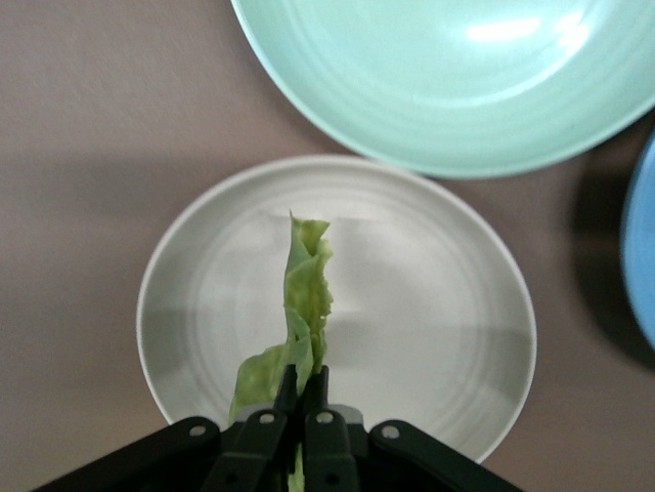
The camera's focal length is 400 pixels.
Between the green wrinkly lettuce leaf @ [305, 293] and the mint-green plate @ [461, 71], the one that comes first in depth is the green wrinkly lettuce leaf.
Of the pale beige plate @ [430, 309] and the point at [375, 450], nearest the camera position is the point at [375, 450].
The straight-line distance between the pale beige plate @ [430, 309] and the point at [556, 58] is 12.2cm.
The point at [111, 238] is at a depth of 21.5cm.
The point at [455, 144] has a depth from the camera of 16.7cm.
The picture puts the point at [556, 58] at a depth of 16.1cm.
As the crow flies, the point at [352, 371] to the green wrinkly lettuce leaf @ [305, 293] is 9.2cm.
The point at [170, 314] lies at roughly 20.6cm from the camera.
